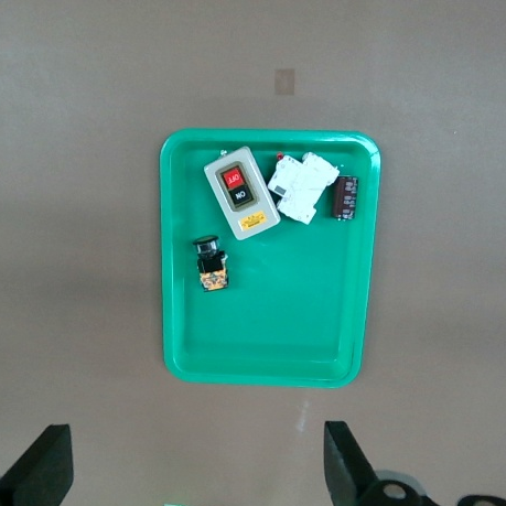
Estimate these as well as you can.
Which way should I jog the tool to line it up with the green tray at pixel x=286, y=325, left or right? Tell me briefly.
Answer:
From what I can see, right.
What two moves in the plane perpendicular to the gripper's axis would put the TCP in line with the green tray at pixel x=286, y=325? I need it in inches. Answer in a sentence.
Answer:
It's 3.5 inches to the right and 2.0 inches down.
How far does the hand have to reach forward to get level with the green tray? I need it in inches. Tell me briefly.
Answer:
About 16.5 inches, forward only.
